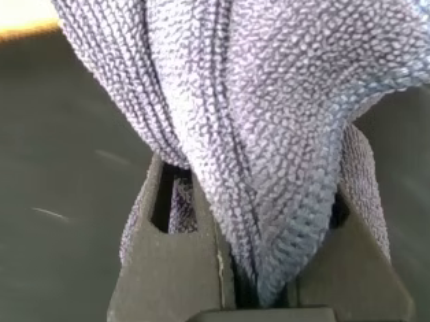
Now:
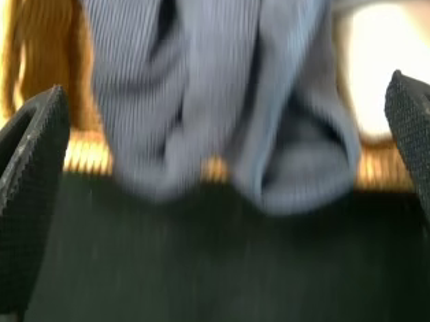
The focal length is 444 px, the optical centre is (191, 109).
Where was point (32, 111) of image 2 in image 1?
on the gripper
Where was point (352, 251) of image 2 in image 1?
[59, 93]
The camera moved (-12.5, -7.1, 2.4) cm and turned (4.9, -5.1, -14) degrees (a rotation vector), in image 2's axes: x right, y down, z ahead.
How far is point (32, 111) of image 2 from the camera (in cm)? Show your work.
In image 1: it moves with the camera, so can't triangulate
Depth ≈ 10.9 cm
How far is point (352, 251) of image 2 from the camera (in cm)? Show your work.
In image 1: (59, 93)
Lens distortion: small
Without the rotation = (59, 93) rotated by (-4.9, 5.1, 14) degrees = (104, 105)
Disparity in x = 104 - 352 = -248 px
Pixels from centre = 104 - 191 = -87 px
Depth = (focal length * move right - pixels from centre * move ahead) / disparity = (444 * (-12.5) - (-87) * 2.4) / (-248) = (-5550 - (-208.8)) / (-248) = -5341.2 / (-248) = 21.5 cm
